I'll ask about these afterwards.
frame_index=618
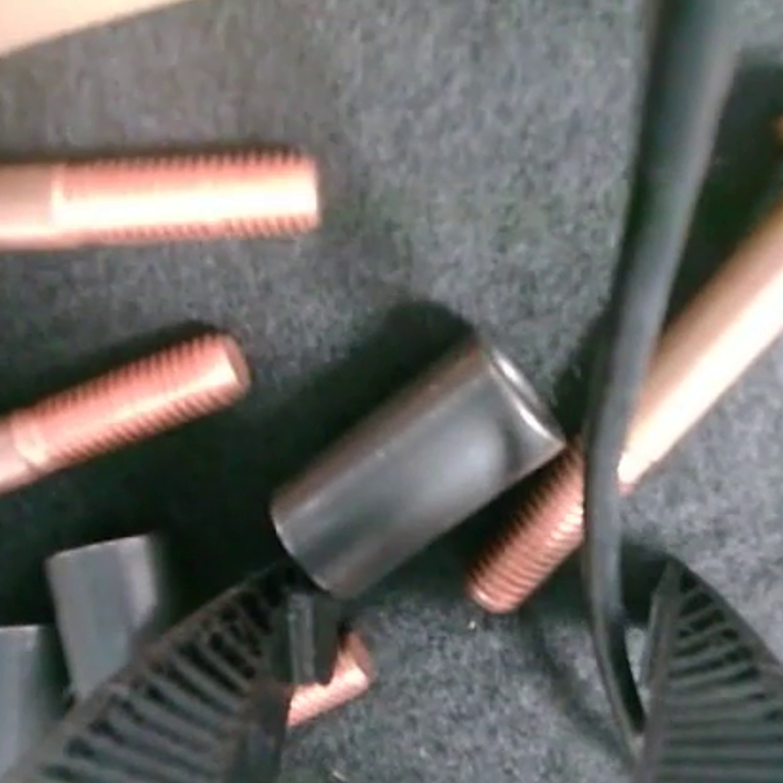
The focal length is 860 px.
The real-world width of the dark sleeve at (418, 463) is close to 0.7 inches.
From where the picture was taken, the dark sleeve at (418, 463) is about 4.4 inches away.
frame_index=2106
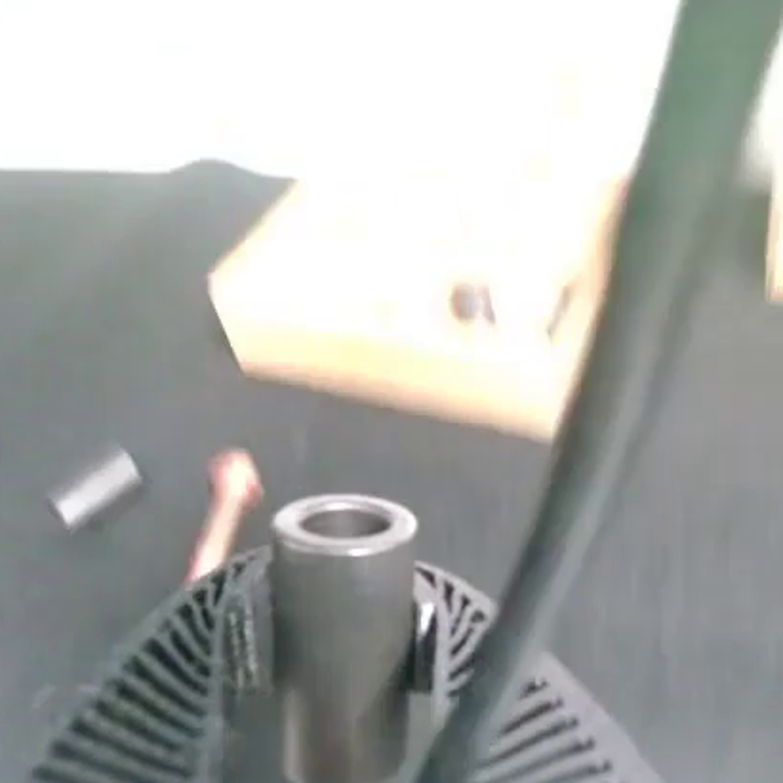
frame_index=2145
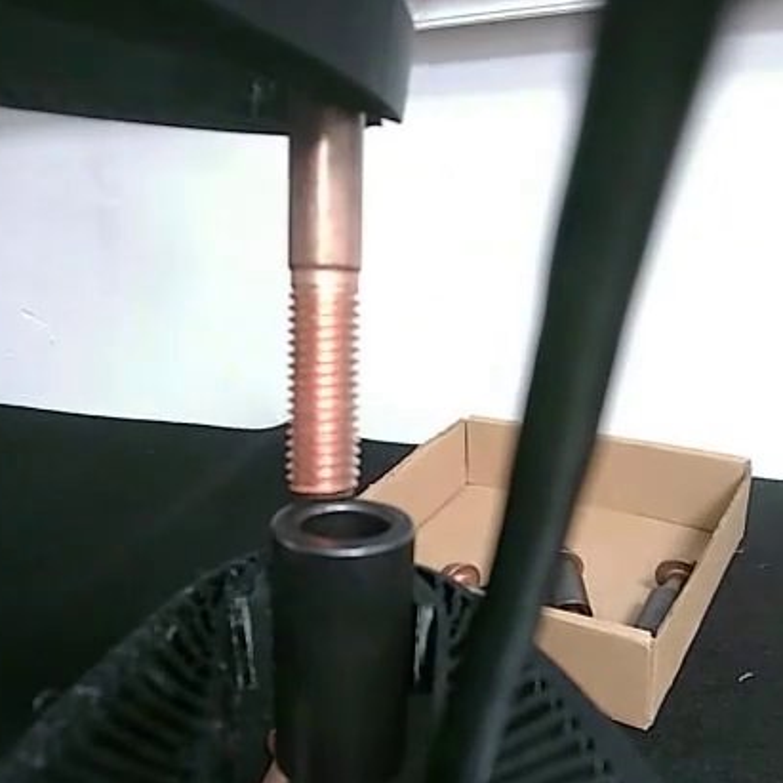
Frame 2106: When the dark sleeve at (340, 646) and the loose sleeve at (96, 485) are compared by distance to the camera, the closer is the dark sleeve.
